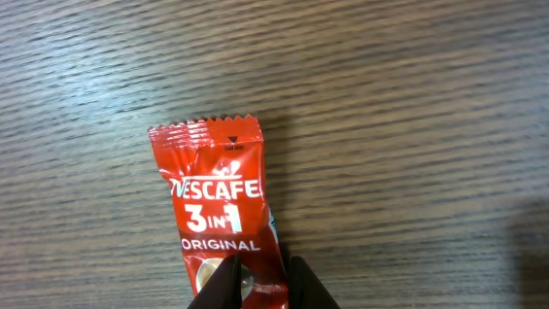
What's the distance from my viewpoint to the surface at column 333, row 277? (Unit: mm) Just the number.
101
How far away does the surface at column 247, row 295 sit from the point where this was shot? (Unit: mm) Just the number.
96
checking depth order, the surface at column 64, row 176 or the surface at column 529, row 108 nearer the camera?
surface at column 529, row 108
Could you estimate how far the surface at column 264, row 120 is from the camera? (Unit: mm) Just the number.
92
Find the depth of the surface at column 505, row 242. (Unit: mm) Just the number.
92
